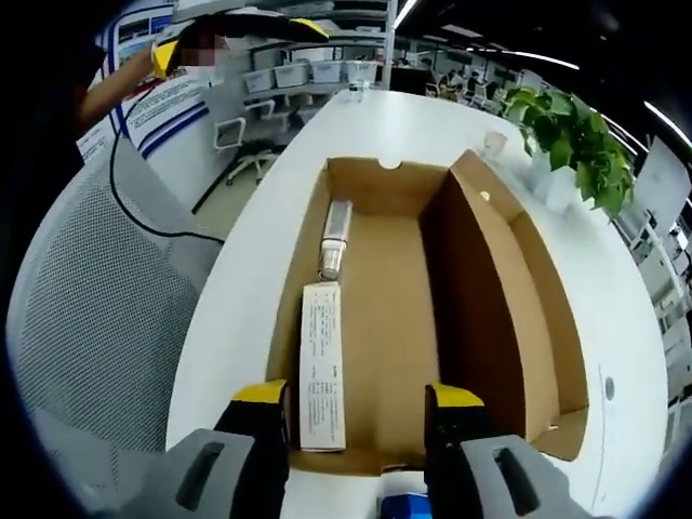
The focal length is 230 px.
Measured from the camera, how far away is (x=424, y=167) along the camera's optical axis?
0.244m

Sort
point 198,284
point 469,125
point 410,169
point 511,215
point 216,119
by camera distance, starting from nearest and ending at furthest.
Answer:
1. point 410,169
2. point 198,284
3. point 511,215
4. point 469,125
5. point 216,119

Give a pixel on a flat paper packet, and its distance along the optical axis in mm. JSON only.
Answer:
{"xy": [322, 368], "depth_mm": 135}

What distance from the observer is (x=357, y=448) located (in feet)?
0.497

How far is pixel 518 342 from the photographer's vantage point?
0.120 m

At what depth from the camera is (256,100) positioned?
158.6 centimetres

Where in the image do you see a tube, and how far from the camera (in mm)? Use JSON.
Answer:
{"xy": [335, 236], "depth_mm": 248}

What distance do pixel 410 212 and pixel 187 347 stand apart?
33.1cm

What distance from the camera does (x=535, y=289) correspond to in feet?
0.767

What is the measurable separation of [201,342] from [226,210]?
164.7cm

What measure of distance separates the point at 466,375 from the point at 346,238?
0.185 meters

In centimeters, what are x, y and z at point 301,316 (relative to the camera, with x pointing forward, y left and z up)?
(17.4, 4.3, -3.0)

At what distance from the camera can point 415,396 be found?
0.180 meters

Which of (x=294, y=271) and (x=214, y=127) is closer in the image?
(x=294, y=271)

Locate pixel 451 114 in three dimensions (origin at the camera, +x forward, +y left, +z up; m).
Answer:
(0.803, -0.447, 0.772)

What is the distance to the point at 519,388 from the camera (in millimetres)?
106

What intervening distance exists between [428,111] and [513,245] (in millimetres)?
848

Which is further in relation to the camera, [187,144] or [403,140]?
[187,144]

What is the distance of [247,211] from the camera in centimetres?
32.1
